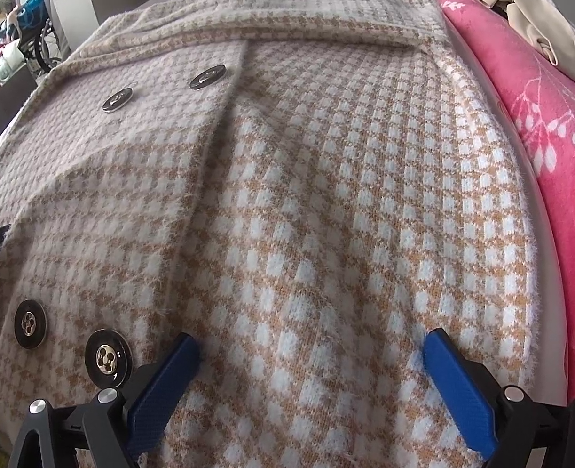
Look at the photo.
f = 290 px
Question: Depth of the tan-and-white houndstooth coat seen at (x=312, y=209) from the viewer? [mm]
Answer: approx. 125 millimetres

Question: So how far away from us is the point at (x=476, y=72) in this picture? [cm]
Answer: approx. 19.3 centimetres

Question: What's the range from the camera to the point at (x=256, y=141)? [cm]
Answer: approx. 14.3 centimetres

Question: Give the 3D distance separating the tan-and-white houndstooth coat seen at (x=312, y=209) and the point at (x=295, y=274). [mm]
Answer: approx. 32 millimetres

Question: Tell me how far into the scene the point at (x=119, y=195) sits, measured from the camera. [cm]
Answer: approx. 13.4 centimetres

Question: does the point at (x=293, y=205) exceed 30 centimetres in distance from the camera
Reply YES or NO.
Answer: NO

